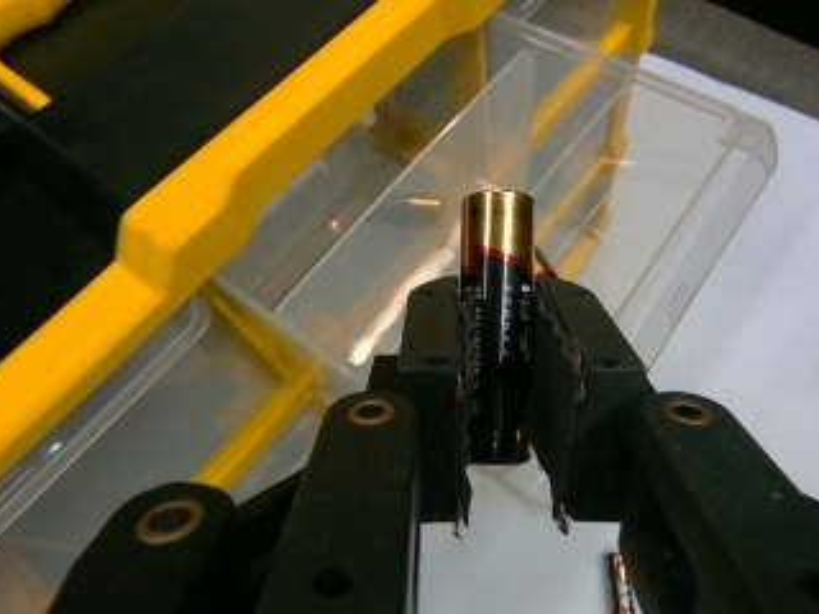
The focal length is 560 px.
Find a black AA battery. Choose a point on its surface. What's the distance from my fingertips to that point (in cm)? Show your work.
Where the fingertips would meet: pixel (492, 344), depth ≈ 11.4 cm
Black AA battery: pixel (495, 216), depth ≈ 9.1 cm
Forward = object depth - fingertip depth = 9.1 - 11.4 = -2.3 cm
Right of the fingertips ≈ -0.1 cm
Down from the fingertips ≈ -2.2 cm
Total distance = √(forward² + right² + down²) = √((-2.3)² + (-0.1)² + (-2.2)²) = 3.2 cm
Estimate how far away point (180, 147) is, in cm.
13.4
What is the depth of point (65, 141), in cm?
13.7
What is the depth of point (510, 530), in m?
0.377
